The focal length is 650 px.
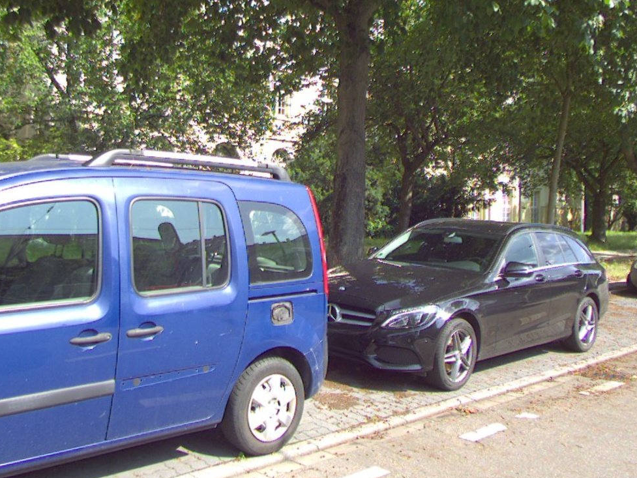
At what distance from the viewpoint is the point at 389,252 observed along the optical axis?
7.80 m

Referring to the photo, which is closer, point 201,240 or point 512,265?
point 201,240

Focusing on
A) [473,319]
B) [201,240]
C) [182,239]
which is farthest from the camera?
[473,319]

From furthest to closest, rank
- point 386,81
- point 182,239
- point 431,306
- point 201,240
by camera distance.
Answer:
point 386,81, point 431,306, point 182,239, point 201,240

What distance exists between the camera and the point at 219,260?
4.24 m

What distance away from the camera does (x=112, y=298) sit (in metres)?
4.95

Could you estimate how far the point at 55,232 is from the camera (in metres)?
4.23

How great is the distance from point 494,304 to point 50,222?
13.6ft

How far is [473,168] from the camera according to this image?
30881 mm

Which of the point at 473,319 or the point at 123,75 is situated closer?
the point at 473,319

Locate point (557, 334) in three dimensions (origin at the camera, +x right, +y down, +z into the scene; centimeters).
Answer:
(263, 102, 786)

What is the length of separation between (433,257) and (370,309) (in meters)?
2.43

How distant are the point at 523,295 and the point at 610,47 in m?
7.51

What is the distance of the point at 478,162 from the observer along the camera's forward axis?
30066mm

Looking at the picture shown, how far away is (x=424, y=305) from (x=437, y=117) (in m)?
14.7

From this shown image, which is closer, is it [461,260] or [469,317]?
[469,317]

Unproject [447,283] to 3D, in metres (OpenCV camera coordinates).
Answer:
(1.16, 0.39, 6.26)

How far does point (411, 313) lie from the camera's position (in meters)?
6.03

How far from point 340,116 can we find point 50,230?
7.81m

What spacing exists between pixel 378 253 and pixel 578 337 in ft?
8.19

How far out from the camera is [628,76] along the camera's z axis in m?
14.9

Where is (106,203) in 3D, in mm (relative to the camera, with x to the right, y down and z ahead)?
(-1136, -181, 3342)

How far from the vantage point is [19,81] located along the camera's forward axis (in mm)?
20061
